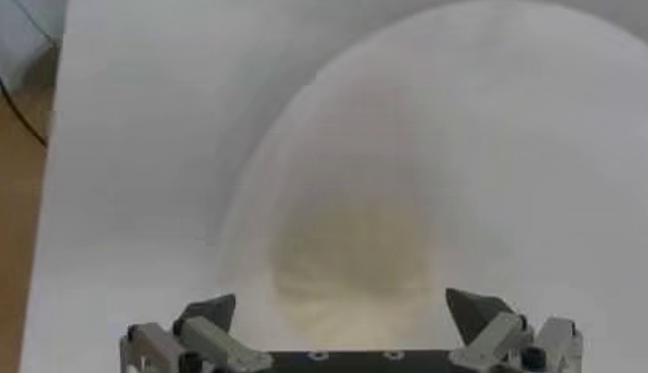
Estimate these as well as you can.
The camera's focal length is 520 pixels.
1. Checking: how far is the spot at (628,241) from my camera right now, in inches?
Its depth is about 11.9 inches.
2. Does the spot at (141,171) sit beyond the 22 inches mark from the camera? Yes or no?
No
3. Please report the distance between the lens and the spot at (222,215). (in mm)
Its depth is about 270 millimetres.
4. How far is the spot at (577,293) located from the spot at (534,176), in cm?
roughly 7.4 centimetres
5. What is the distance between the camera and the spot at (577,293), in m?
Close to 0.300 metres.
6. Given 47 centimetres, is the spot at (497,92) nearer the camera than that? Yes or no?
Yes
